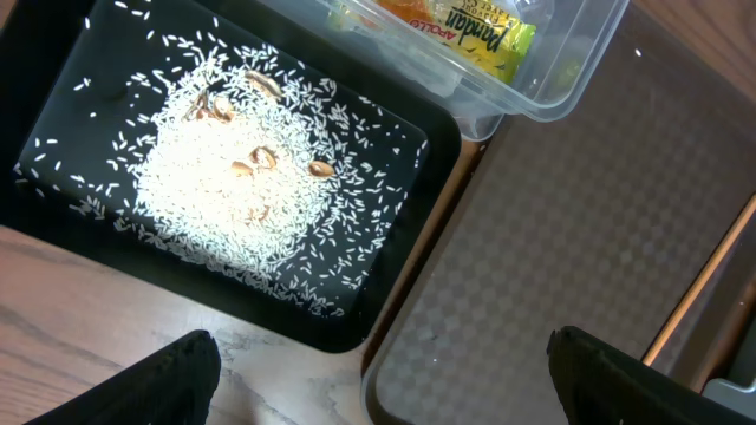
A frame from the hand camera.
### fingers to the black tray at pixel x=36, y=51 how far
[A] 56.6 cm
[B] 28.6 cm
B

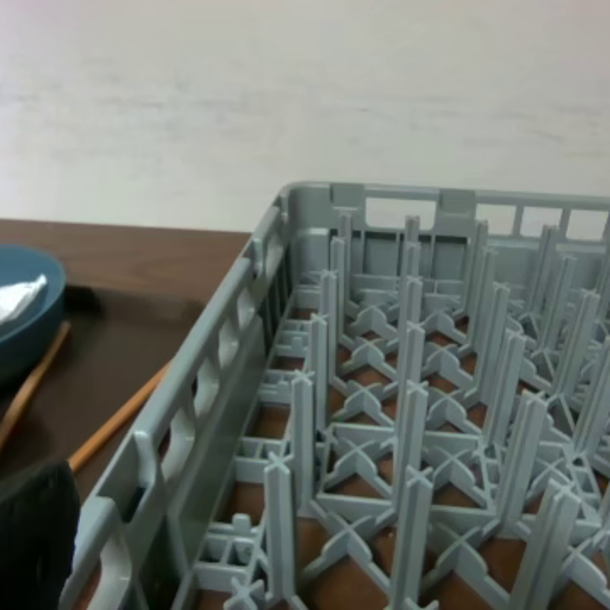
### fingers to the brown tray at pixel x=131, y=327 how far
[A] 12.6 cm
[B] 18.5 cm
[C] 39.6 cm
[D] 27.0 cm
C

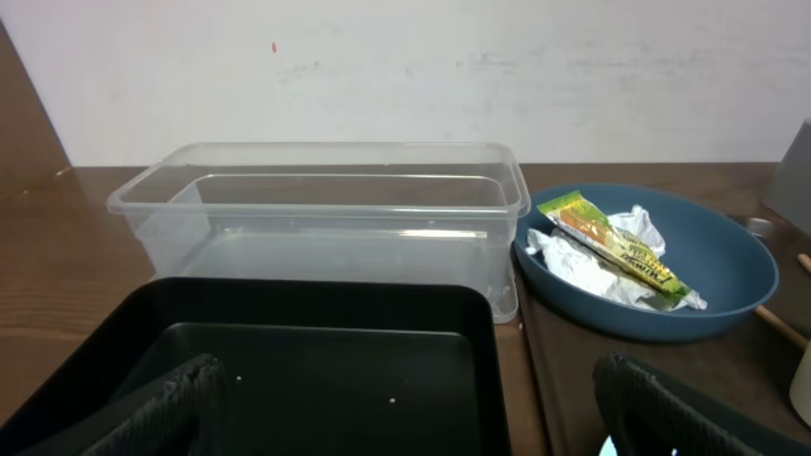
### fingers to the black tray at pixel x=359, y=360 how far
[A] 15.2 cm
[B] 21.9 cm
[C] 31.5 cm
B

